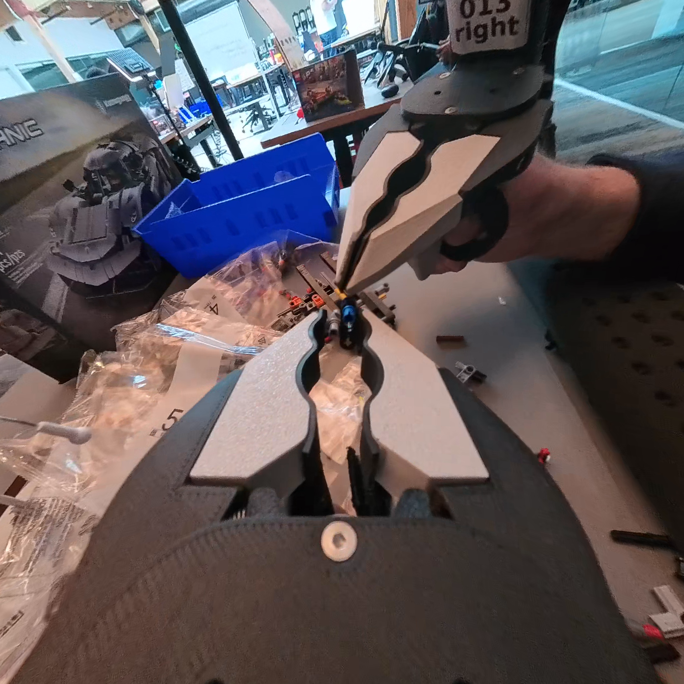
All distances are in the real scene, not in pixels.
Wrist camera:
[request] How much distance lies between the spot at pixel (22,327) and the spot at pixel (605,76), point to point? Reply in plain English.
[reply] I'd say 4196 mm.
[request] How far from the spot at pixel (419,146) is the spot at pixel (427,441)? Reply in plain English.
[reply] Straight line: 151 mm.
[request] Would you say the spot at pixel (427,441) or the spot at pixel (626,431) is farther from the camera? Reply in plain English.
[reply] The spot at pixel (626,431) is further away.
[request] Work out how far the spot at pixel (419,146) is from the camera's viewpoint. Reply in plain English.
[reply] Depth: 150 mm.
[request] I'd like the distance from the camera to the spot at pixel (186,5). Reply in plain English.
[reply] Maybe 4303 mm.
[request] What is the Euclidean distance between the spot at pixel (463,256) and the spot at pixel (186,5)? Reply in plain English.
[reply] Estimated: 6911 mm.
[request] Which is farther from the spot the photo was taken from, the spot at pixel (605,76) or the spot at pixel (463,256)? Reply in plain English.
[reply] The spot at pixel (605,76) is further away.
